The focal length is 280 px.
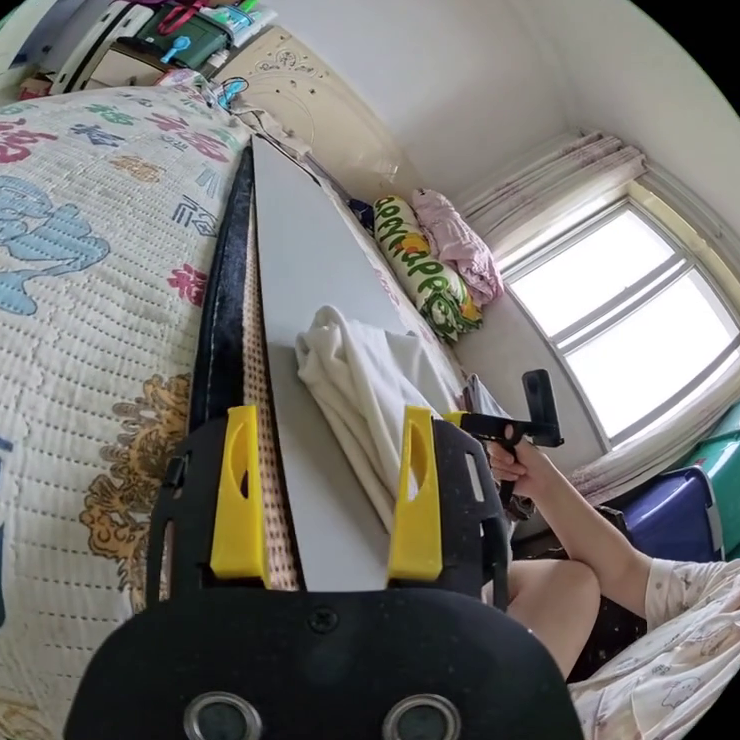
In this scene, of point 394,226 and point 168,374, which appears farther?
point 394,226

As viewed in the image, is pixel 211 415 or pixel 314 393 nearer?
pixel 211 415

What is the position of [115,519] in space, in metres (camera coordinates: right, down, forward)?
(-0.142, 0.081, 0.100)

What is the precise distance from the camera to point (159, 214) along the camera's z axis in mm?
257

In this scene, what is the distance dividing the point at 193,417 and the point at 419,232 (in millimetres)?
2196

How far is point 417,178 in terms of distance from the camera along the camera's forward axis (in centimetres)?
251.5

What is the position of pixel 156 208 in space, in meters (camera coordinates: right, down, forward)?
(-0.257, -0.214, 0.256)

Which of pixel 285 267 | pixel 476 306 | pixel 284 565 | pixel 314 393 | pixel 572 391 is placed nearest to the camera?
pixel 284 565

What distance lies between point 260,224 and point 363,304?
279 millimetres

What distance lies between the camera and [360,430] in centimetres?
27.7

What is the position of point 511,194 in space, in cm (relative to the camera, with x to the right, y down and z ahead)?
(144.1, -175.4, 235.2)

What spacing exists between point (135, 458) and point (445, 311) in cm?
198.2

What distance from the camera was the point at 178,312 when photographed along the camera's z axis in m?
0.224

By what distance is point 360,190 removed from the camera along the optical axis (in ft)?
7.929

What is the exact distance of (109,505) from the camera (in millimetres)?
101

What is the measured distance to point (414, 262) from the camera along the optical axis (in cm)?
183.5

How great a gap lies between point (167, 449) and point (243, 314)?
0.179 m

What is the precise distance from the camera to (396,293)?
1.377m

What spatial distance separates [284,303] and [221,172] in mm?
437

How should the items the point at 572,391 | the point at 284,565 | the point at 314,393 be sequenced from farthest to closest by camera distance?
the point at 572,391, the point at 314,393, the point at 284,565

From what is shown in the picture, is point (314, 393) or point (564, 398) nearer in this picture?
point (314, 393)

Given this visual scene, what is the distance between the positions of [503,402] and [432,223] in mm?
1399

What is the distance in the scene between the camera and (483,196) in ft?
8.356
